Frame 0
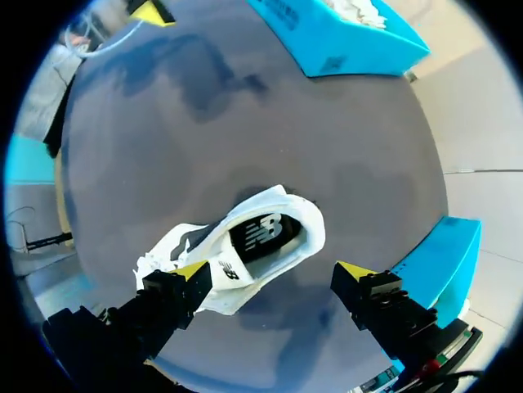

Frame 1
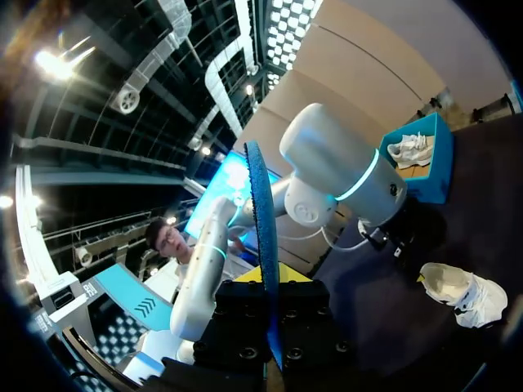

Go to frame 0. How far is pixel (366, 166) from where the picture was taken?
26.1 centimetres.
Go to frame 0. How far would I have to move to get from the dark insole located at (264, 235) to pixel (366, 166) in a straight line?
20.6 centimetres.
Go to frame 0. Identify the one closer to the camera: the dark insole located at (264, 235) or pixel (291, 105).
The dark insole located at (264, 235).
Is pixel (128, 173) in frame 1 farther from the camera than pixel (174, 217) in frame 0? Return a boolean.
True
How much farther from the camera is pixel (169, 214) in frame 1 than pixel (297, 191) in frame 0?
603.9 centimetres.
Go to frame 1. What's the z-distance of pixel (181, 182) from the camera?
606.0 centimetres.
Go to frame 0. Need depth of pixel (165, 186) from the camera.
22.5 centimetres.
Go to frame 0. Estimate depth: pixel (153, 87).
20.9 centimetres.
